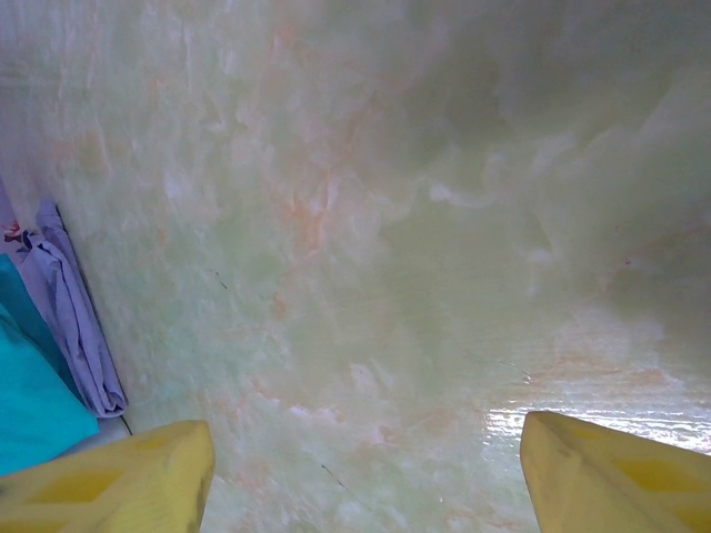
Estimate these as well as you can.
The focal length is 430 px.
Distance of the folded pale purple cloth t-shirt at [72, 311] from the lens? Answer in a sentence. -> The folded pale purple cloth t-shirt at [72, 311] sits about 417 mm away.
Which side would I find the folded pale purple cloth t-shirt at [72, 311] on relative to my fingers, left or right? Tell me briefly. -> Should be left.
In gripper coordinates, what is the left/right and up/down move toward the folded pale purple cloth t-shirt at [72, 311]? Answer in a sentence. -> In the gripper frame, pointing the fingers straight at the folded pale purple cloth t-shirt at [72, 311] calls for a shift of 281 mm to the left and 142 mm down.
